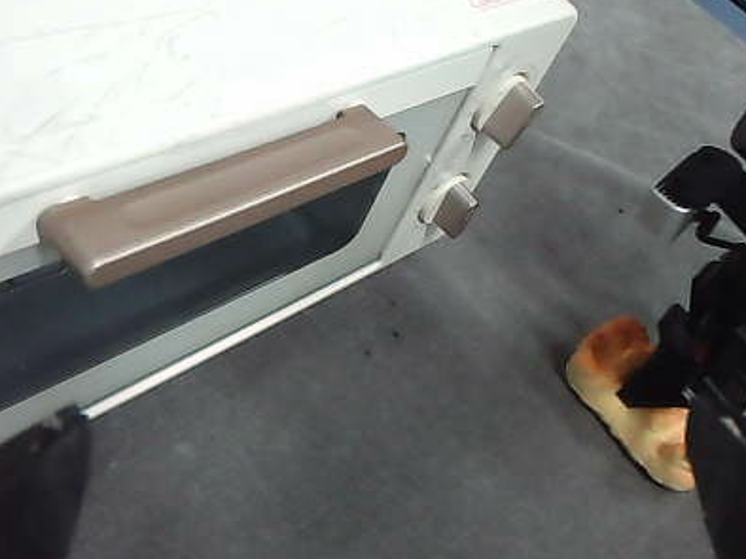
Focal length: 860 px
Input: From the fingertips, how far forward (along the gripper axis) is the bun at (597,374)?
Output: ~34.9 centimeters.
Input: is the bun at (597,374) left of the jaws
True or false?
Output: False.
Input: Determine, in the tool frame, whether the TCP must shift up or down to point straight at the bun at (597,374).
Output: Down.
